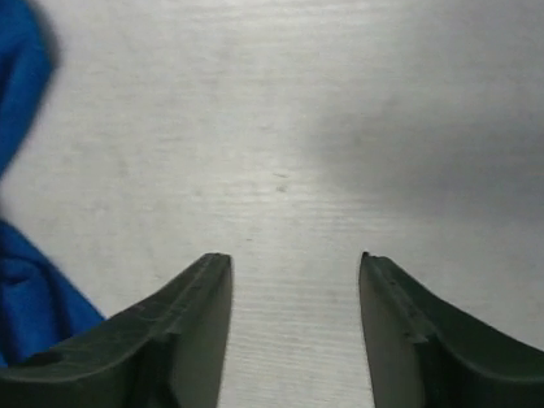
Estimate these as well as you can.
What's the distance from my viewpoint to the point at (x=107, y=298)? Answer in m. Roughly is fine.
The point at (x=107, y=298) sits about 0.25 m away.
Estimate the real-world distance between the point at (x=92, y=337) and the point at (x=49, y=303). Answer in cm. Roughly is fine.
It comes to 18 cm.
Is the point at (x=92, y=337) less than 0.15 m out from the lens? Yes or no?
Yes
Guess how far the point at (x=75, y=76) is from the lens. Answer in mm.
About 213 mm from the camera.
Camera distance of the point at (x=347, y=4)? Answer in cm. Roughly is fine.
About 17 cm from the camera.
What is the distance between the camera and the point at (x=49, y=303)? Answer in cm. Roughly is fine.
Approximately 25 cm.
